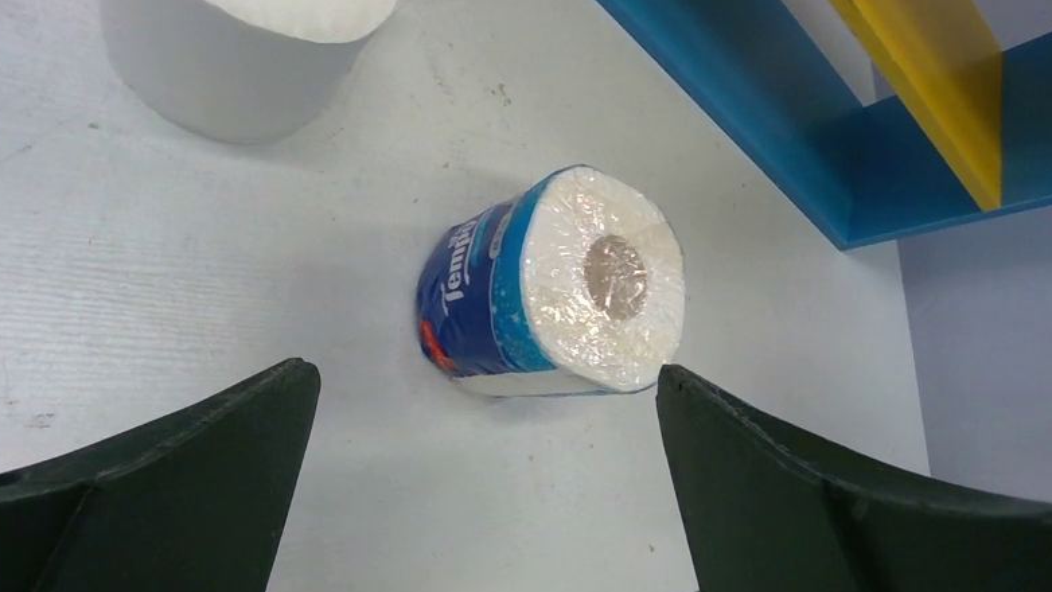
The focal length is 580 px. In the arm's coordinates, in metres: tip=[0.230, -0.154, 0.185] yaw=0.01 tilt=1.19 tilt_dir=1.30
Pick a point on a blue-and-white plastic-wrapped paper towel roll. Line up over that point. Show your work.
Blue-and-white plastic-wrapped paper towel roll: pixel (552, 280)
Where the gripper would land: (294, 402)
Error right in the picture ~ 0.076 m
Error up in the picture ~ 0.050 m
Picture right, in the arm's axes = (cos(yaw), sin(yaw)) = (cos(0.01), sin(0.01)) = (1.000, 0.010)
Picture up, in the arm's axes = (-sin(yaw), cos(yaw)) = (-0.010, 1.000)
Move = error right * picture right + error up * picture up = 0.076 * (1.000, 0.010) + 0.050 * (-0.010, 1.000) = (0.075, 0.051) m
Target = tip + move = (0.230, -0.154) + (0.075, 0.051) = (0.305, -0.103) m
Distance to move = sqrt(0.075**2 + 0.051**2) = 0.091 m
Already lined up (within 0.02 m)? 0.091 >= 0.02, so no
